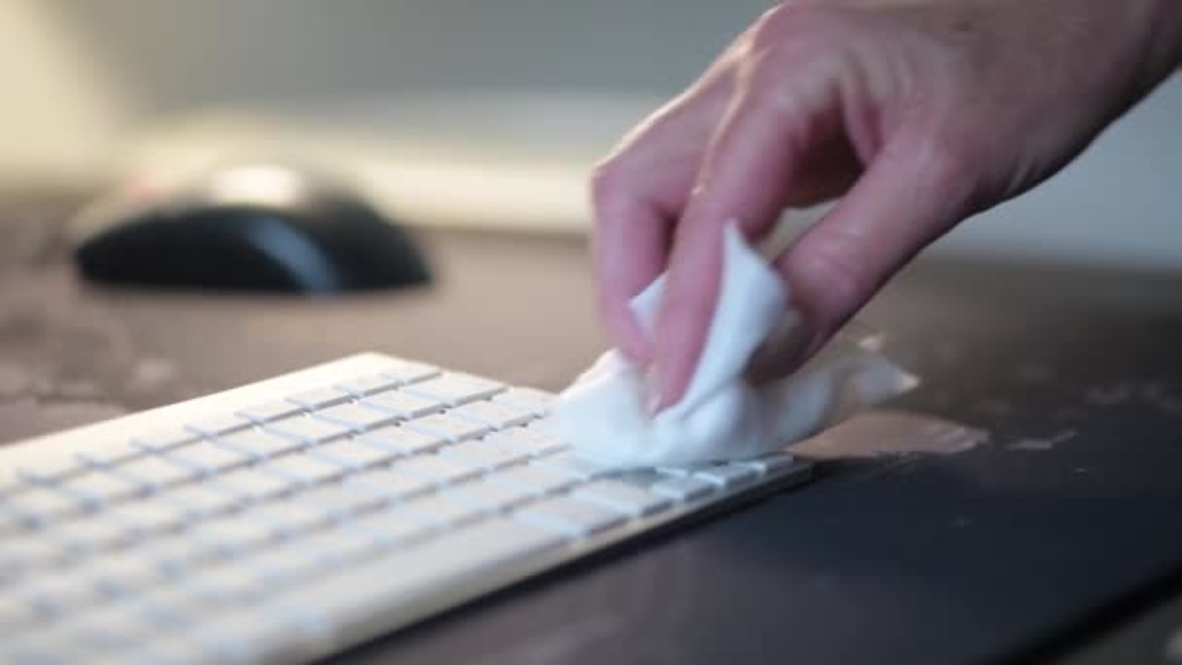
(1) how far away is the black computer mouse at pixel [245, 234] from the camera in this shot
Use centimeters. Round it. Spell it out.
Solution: Seventy-eight centimetres.
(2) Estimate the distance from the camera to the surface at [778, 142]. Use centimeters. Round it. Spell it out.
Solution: Fifty-three centimetres.
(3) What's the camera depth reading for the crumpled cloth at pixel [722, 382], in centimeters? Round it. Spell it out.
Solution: Fifty-one centimetres.
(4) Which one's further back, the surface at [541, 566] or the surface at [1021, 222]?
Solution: The surface at [1021, 222].
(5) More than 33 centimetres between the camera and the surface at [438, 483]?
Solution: Yes.
